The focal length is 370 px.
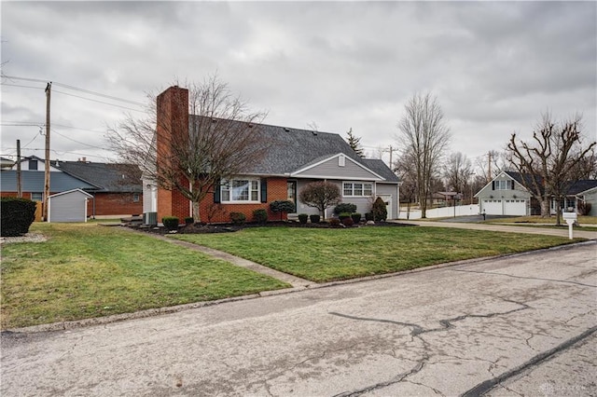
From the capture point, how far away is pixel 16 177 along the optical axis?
3425cm

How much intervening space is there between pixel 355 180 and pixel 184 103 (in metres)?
12.8

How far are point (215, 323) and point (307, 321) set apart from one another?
1203 millimetres

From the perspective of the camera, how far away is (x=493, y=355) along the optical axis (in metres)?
3.78

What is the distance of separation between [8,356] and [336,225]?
16494 mm

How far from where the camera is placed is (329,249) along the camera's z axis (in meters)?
11.5

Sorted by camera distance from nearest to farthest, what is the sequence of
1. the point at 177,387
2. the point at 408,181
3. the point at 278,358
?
the point at 177,387 < the point at 278,358 < the point at 408,181

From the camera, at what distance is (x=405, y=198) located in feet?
234

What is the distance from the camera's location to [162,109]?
55.3 ft

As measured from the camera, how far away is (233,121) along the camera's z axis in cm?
1672

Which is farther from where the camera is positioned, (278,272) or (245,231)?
(245,231)

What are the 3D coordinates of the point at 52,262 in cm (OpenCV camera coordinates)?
(-552, 143, 838)

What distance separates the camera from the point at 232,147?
639 inches

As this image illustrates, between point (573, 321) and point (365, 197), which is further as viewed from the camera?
point (365, 197)

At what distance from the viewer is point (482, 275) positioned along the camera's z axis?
325 inches

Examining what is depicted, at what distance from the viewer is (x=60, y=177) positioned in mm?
35812

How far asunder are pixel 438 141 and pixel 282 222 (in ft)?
77.4

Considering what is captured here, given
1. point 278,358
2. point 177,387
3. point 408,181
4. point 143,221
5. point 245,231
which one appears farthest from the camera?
point 408,181

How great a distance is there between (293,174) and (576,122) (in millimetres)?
21724

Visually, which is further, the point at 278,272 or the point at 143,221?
the point at 143,221

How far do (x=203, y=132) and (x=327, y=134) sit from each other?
1488cm

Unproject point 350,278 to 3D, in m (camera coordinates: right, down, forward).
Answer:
(1.09, 1.68, 7.89)

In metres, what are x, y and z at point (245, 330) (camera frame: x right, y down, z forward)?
(-0.65, 1.63, 4.62)
